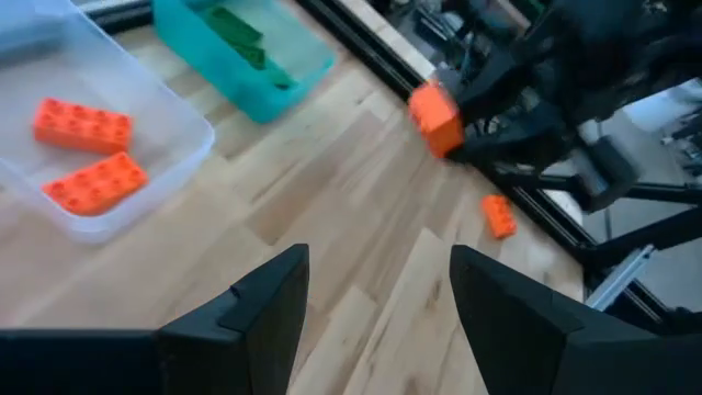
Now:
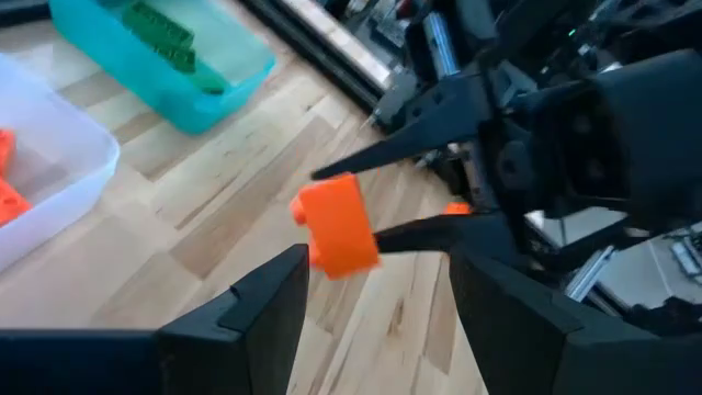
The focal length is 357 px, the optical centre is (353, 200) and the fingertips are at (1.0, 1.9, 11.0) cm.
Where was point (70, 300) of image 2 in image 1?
[171, 256]
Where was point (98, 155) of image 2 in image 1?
[196, 137]
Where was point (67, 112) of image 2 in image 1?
[173, 101]
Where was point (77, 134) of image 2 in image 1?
[181, 120]
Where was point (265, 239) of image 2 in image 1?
[321, 216]
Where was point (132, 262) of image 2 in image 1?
[215, 230]
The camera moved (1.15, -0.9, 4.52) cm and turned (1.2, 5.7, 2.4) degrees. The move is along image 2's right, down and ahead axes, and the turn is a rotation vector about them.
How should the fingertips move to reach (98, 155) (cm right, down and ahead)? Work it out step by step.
Same point in image 1: (196, 137)
Lens distortion: small
Corrected for the turn = (196, 137) rotated by (-1.2, -5.7, -2.4) degrees = (150, 149)
Disparity in x = 150 - 98 = 52 px
Pixels from centre = 150 - 353 = -203 px
Depth = (focal length × move right - pixels from centre × move ahead) / disparity = (357 × 1.15 - (-203) × 4.52) / 52 = (410.55 - (-917.56)) / 52 = 1328.11 / 52 = 25.5 cm
Right of the camera ≈ -18.5 cm
Down from the camera ≈ -3.3 cm
Offset = (right, down, depth) - fingertips = (-18.5, -3.3, 25.5) - (1.0, 1.9, 11.0) = (-19.5, -5.2, 14.5) cm
Is that point where the fingertips would close? no
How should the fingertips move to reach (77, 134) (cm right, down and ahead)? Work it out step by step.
Same point in image 1: (181, 120)
Lens distortion: small
Corrected for the turn = (181, 120) rotated by (-1.2, -5.7, -2.4) degrees = (132, 132)
Disparity in x = 132 - 77 = 55 px
Pixels from centre = 132 - 353 = -221 px
Depth = (focal length × move right - pixels from centre × move ahead) / disparity = (357 × 1.15 - (-221) × 4.52) / 55 = (410.55 - (-998.92)) / 55 = 1409.47 / 55 = 25.6 cm
Right of the camera ≈ -20.1 cm
Down from the camera ≈ -4.8 cm
Offset = (right, down, depth) - fingertips = (-20.1, -4.8, 25.6) - (1.0, 1.9, 11.0) = (-21.1, -6.7, 14.6) cm
Is that point where the fingertips would close? no
